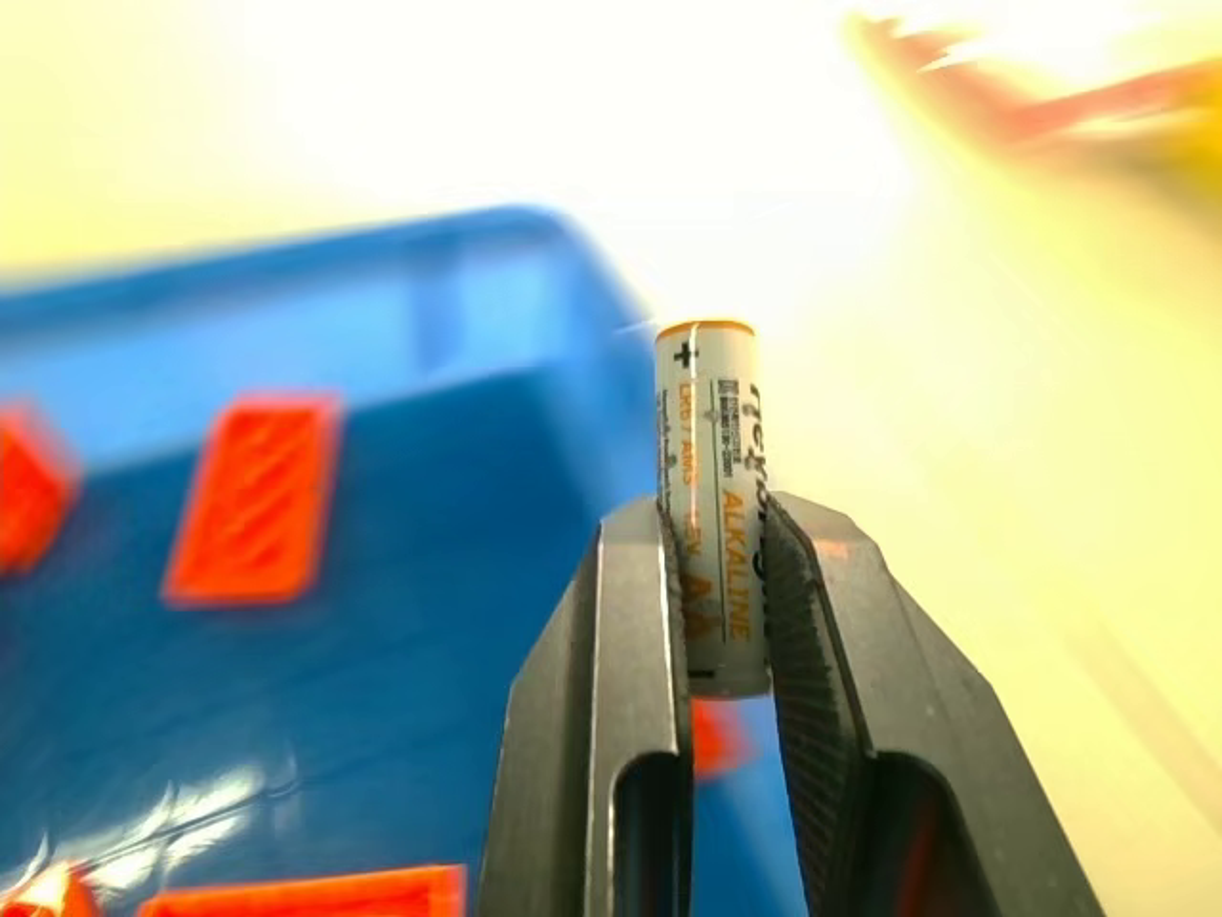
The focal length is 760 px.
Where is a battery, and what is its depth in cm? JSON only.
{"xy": [711, 430], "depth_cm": 9.5}
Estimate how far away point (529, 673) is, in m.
0.067
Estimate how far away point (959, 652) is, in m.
0.067
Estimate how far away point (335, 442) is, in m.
0.223
